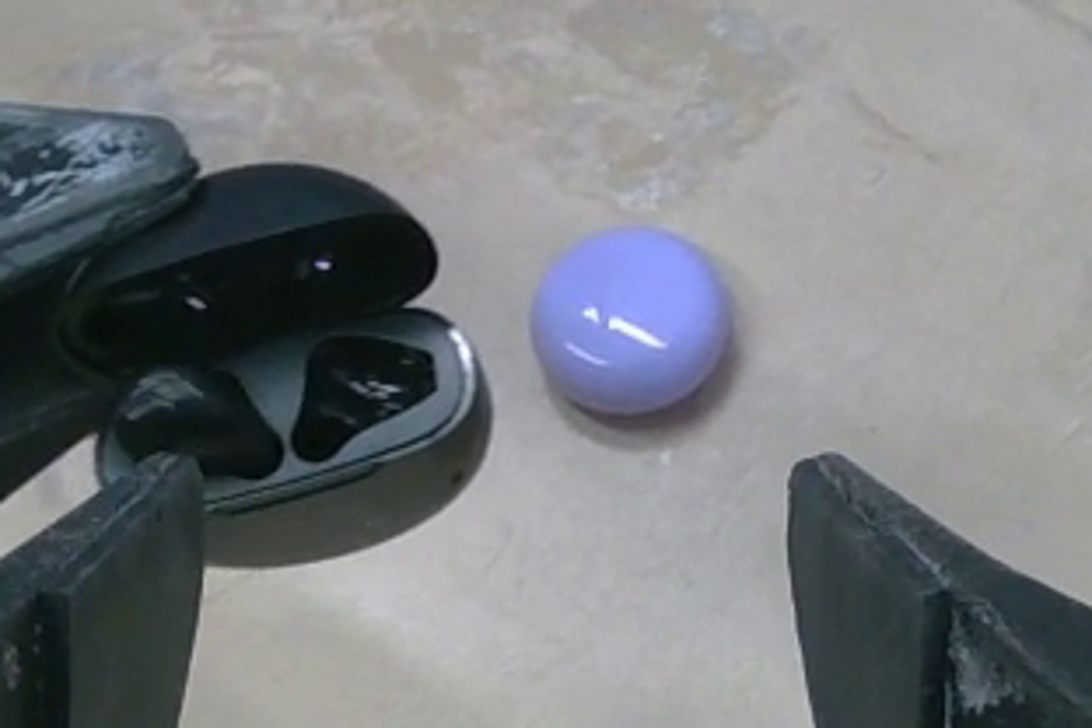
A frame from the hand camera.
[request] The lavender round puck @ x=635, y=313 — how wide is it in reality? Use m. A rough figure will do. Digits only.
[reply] 0.05
